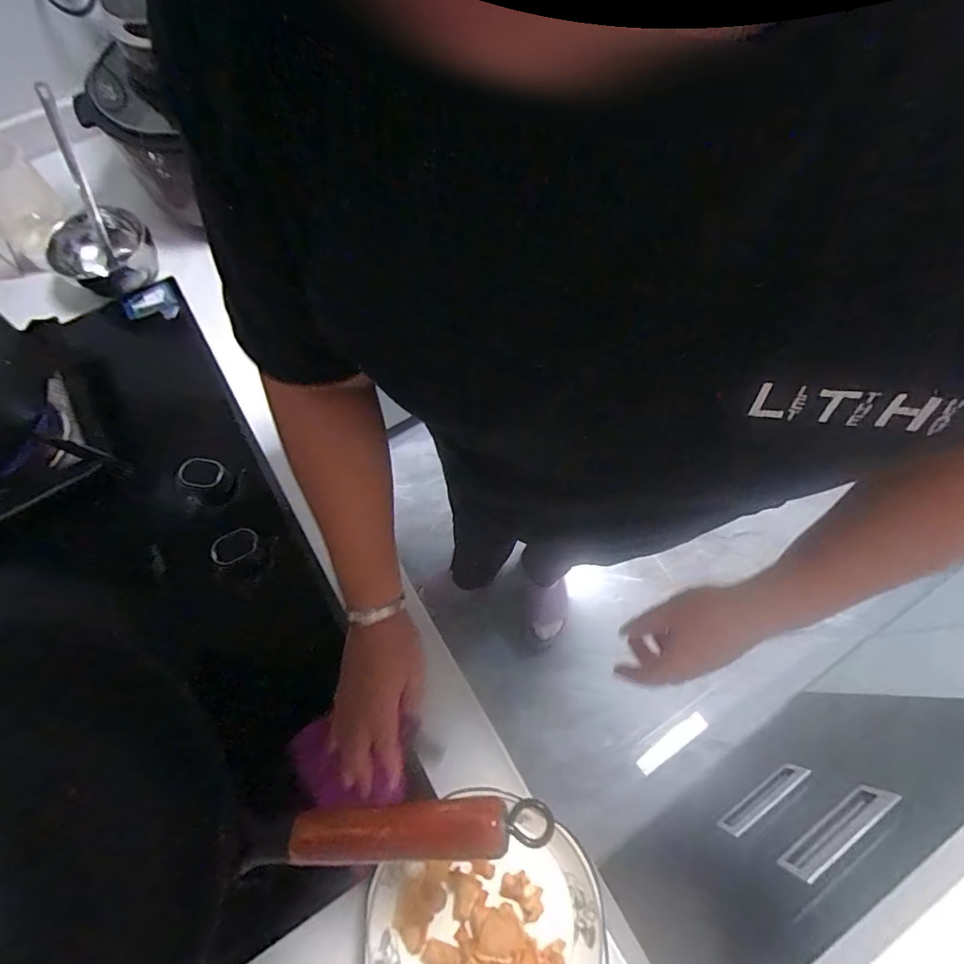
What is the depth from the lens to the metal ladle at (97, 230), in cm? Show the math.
Edges: (35, 89), (158, 268)
True size parallel to the image plane: about 28.4 cm
Size in pixels = sqrt((158 - 35)^2 + (268 - 89)^2) = 217 px
Focal length: about 500 px
Depth = focal length * true size / size in pixels = 500 * 28.4 / 217 = 65.4 cm
